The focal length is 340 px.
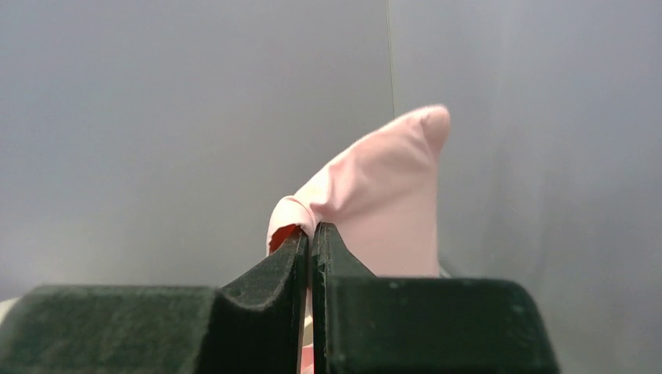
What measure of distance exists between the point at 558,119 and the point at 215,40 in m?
0.429

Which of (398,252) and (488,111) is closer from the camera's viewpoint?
(398,252)

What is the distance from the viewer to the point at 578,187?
1.143 ft

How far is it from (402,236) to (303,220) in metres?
0.068

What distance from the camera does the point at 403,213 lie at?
6.85 inches

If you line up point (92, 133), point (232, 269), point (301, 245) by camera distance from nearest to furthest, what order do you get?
point (301, 245) < point (92, 133) < point (232, 269)

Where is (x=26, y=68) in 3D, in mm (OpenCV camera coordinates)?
(-362, -145, 399)

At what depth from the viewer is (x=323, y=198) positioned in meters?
0.141

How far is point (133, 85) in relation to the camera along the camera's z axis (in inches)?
17.66

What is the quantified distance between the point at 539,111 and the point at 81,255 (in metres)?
0.669

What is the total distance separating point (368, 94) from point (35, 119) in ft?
1.583

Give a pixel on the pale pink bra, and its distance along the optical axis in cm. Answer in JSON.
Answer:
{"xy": [383, 195], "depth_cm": 16.7}

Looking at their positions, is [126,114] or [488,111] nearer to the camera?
[488,111]

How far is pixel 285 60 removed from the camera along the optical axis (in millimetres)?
514

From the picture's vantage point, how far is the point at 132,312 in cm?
3.2

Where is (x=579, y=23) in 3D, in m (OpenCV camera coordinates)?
(0.211, -0.142, 0.285)

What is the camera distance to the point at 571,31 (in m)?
0.294

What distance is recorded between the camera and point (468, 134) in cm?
46.9
